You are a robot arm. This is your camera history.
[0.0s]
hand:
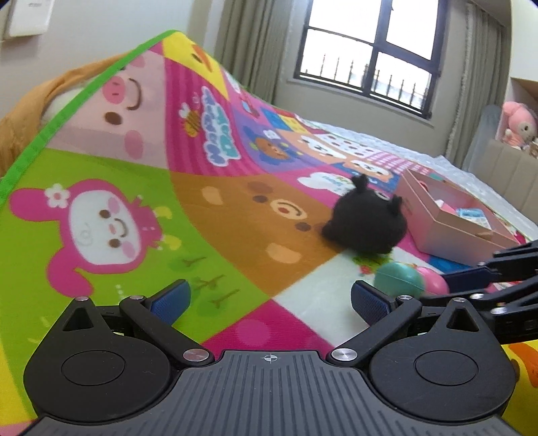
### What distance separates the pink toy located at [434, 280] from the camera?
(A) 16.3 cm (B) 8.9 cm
(A) 16.3 cm

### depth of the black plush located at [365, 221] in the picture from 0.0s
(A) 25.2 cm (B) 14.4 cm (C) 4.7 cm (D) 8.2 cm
(A) 25.2 cm

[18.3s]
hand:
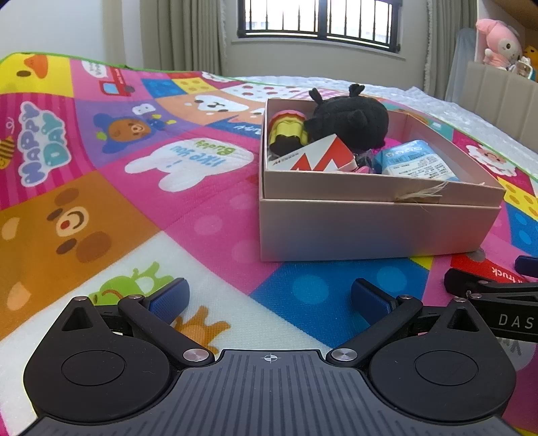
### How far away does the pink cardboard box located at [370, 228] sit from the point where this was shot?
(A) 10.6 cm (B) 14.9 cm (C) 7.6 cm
(B) 14.9 cm

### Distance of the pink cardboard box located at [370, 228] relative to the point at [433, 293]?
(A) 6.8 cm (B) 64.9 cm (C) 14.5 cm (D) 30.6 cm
(A) 6.8 cm

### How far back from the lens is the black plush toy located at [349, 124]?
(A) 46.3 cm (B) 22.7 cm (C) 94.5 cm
(B) 22.7 cm

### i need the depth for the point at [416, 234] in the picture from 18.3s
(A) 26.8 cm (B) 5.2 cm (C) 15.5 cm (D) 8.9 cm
(C) 15.5 cm

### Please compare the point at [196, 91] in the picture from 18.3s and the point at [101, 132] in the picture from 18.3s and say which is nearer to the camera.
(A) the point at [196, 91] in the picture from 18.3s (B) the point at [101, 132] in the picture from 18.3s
(B) the point at [101, 132] in the picture from 18.3s

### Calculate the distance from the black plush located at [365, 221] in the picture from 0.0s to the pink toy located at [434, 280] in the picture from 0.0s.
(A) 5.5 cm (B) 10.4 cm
(B) 10.4 cm

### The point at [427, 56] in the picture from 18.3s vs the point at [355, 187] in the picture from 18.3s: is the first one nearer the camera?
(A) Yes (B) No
(B) No

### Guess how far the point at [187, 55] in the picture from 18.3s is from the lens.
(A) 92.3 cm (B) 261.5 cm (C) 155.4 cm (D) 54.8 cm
(C) 155.4 cm

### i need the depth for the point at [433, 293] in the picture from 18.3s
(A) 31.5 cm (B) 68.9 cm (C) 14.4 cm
(C) 14.4 cm

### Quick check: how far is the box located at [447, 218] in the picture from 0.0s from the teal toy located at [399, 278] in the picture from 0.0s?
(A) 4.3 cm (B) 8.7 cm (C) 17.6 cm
(C) 17.6 cm

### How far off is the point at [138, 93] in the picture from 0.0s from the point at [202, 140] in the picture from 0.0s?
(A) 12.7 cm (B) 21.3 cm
(A) 12.7 cm

